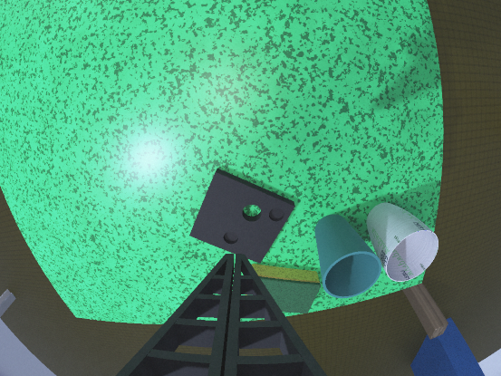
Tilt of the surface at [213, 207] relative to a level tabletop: 0°
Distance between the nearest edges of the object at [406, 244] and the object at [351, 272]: 8 millimetres
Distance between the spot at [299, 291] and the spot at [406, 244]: 162 millimetres
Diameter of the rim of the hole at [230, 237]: 19 millimetres
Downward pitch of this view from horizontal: 68°
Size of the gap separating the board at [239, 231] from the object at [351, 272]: 43 millimetres
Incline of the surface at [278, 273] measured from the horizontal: 89°
